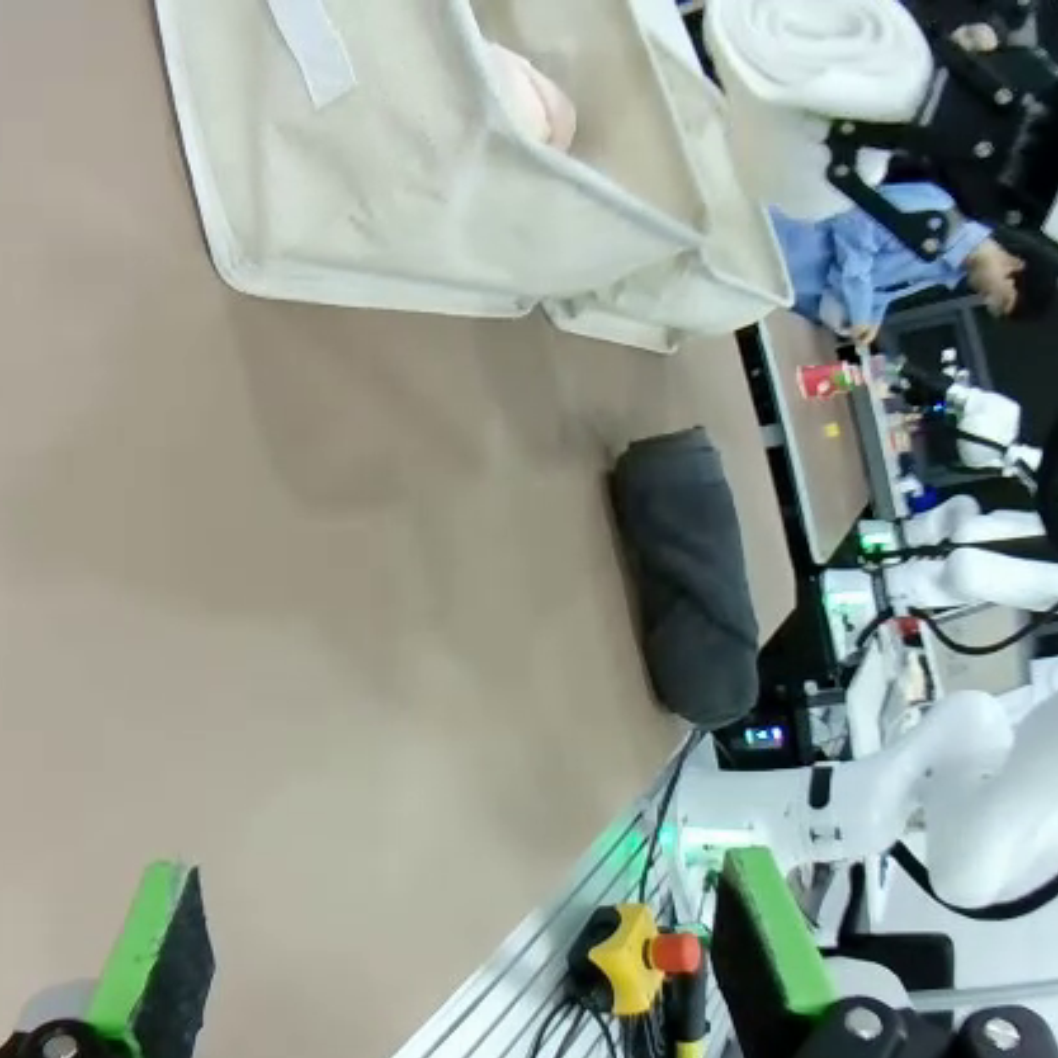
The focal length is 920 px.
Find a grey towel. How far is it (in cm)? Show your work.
Position in the image: (686, 572)
Endpoints: (654, 434), (720, 726)
Size in pixels = √((720 − 654)² + (726 − 434)²) = 299 px
Actual size ≈ 21.1 cm
Depth = focal length × actual size / size in pixels = 920 × 21.1 / 299 = 64.9 cm
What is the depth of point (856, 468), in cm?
244.6
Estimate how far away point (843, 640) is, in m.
1.99
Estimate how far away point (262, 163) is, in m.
0.32
